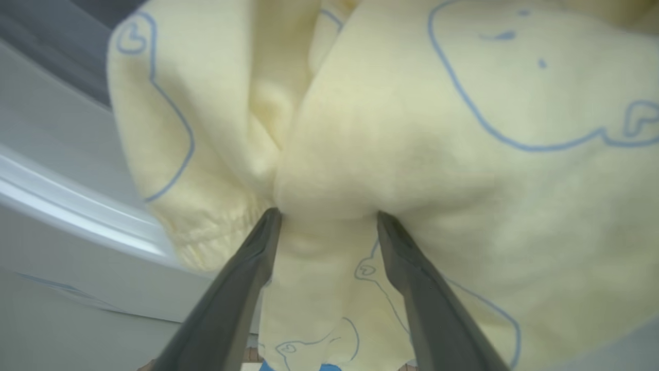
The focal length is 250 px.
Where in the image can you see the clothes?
(464, 155)

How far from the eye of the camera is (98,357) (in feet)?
0.98

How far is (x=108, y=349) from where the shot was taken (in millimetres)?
305
